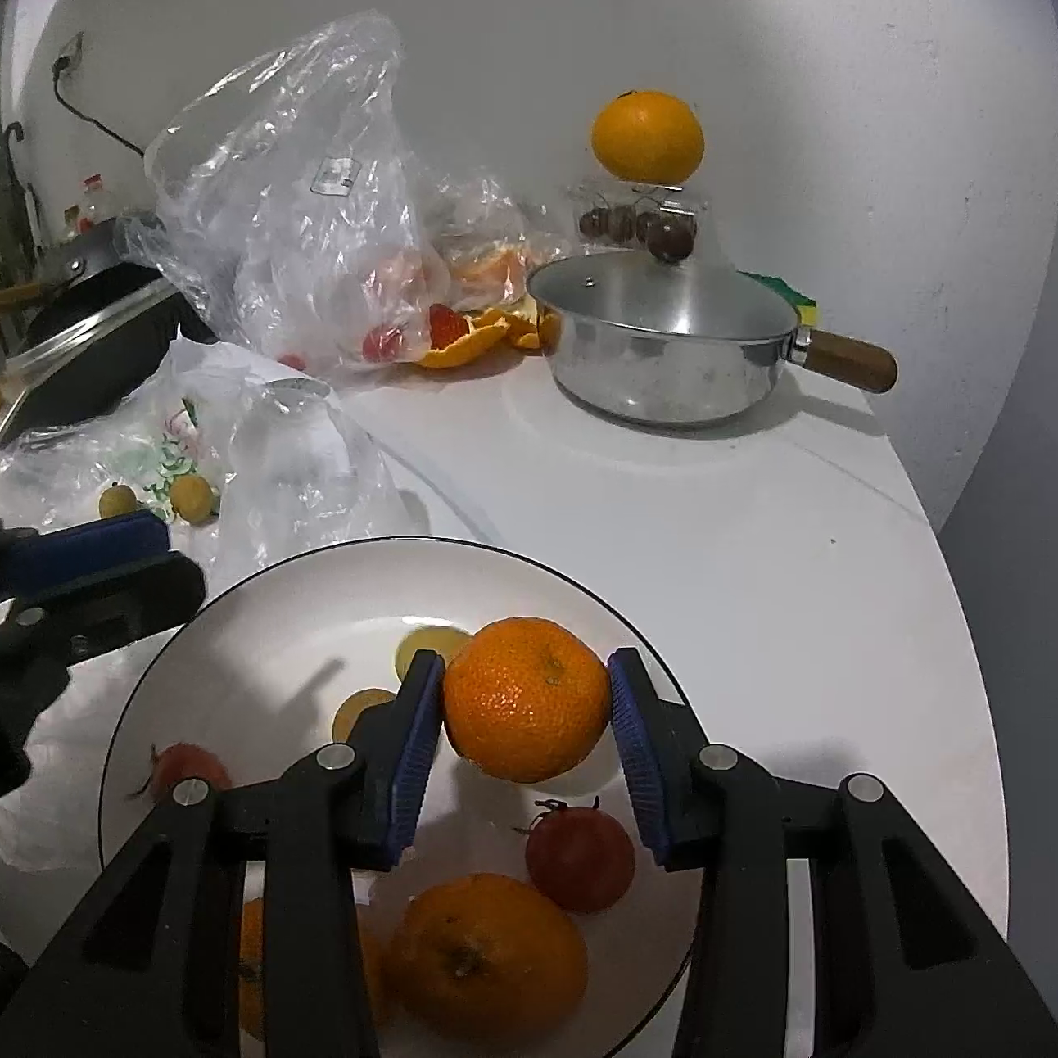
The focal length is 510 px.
> How much jaw opening does the orange near [526, 694] require?
3.6 cm.
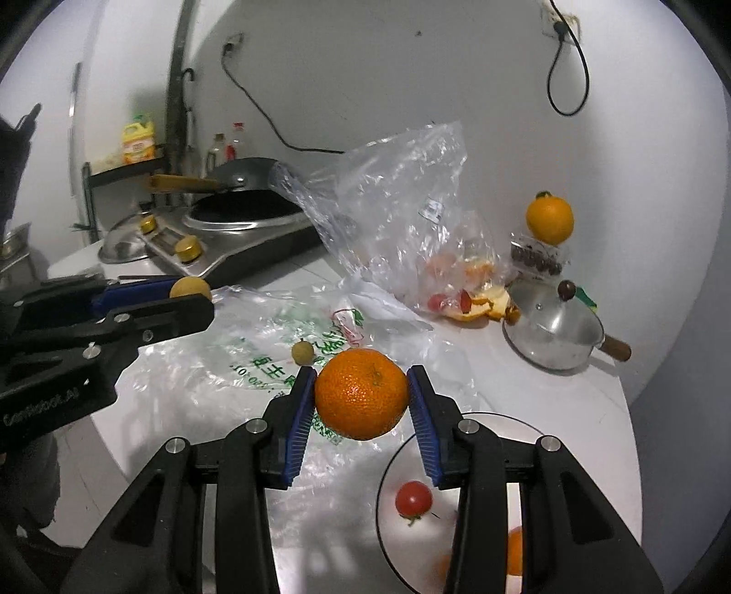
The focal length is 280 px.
> How much jaw opening does the orange fruit near [361, 390] require?
3.5 cm.
